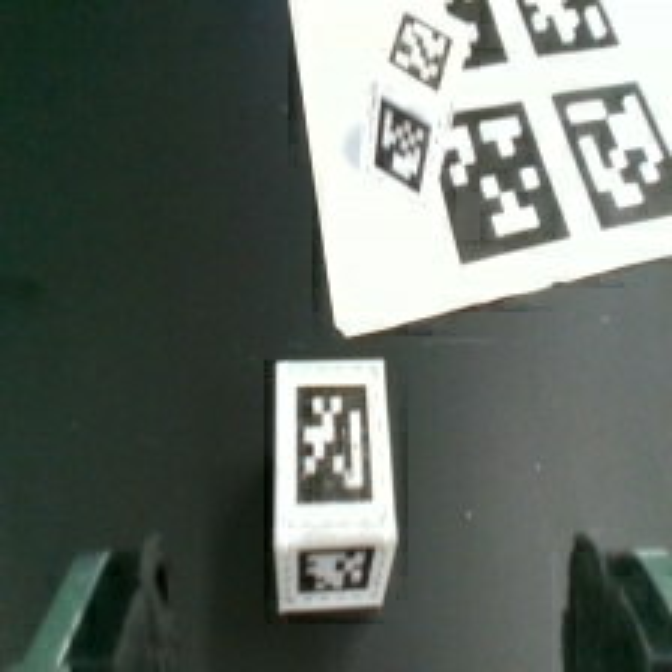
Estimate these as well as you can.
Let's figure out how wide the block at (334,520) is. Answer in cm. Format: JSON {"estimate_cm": 3.0}
